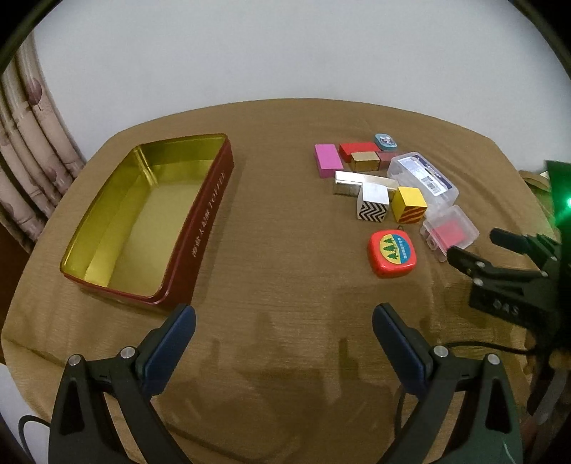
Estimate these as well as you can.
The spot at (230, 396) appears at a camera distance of 135 mm.
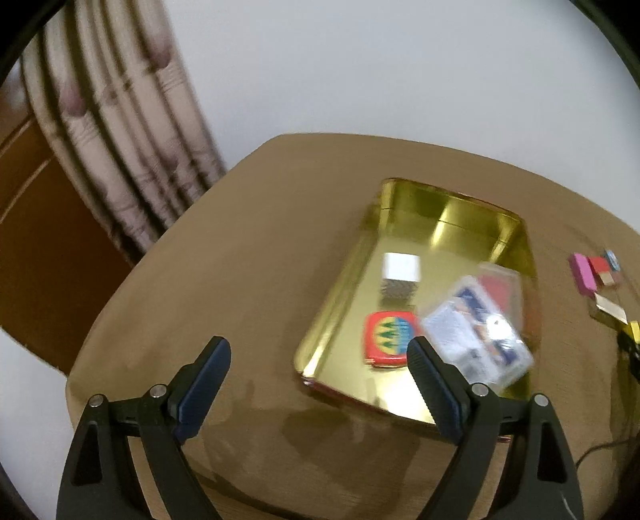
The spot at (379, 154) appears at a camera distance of 410 mm.
